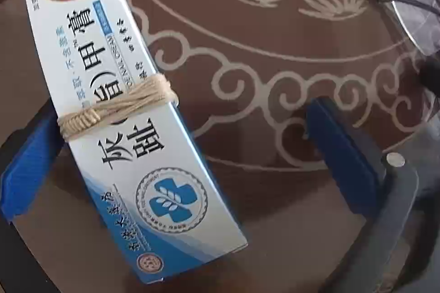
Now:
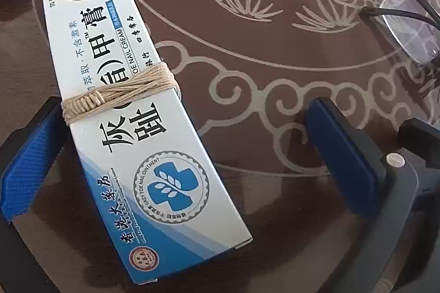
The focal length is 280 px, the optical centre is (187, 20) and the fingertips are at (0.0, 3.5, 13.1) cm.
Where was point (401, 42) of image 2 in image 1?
[409, 31]
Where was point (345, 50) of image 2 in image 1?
[352, 38]
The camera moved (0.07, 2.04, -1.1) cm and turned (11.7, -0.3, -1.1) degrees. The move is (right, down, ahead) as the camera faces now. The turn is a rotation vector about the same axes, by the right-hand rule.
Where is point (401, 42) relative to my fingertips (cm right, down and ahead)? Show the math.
In image 1: (409, 31)
Lens distortion: large, but it has little effect on this depth
Without the rotation = (409, 31) rotated by (-11.7, 0.3, 1.1) degrees = (418, 94)
Disparity in y = 94 − 42 = 52 px
Pixels from centre = 94 − 20 = 74 px
Depth = (focal length × move down − pixels from centre × move ahead) / disparity = (280 × 2.04 − 74 × (-1.1)) / 52 = (571.2 − (-81.4)) / 52 = 652.6 / 52 = 12.6 cm
Right of the camera ≈ 12.3 cm
Down from the camera ≈ 1.2 cm
From the fingertips = (right, down, depth) − fingertips = (12.3, 1.2, 12.6) − (0.0, 3.5, 13.1) = (12.3, -2.3, -0.5) cm
Would closing now pinch that exact spot? no
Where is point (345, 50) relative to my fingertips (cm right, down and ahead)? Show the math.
In image 1: (352, 38)
Lens distortion: large, but it has little effect on this depth
Without the rotation = (352, 38) rotated by (-11.7, 0.3, 1.1) degrees = (359, 101)
Disparity in y = 101 − 50 = 51 px
Pixels from centre = 101 − 20 = 81 px
Depth = (focal length × move down − pixels from centre × move ahead) / disparity = (280 × 2.04 − 81 × (-1.1)) / 51 = (571.2 − (-89.1)) / 51 = 660.3 / 51 = 12.9 cm
Right of the camera ≈ 8.2 cm
Down from the camera ≈ 1.5 cm
From the fingertips = (right, down, depth) − fingertips = (8.2, 1.5, 12.9) − (0.0, 3.5, 13.1) = (8.2, -2.0, -0.2) cm
Would closing now pinch that exact spot? no
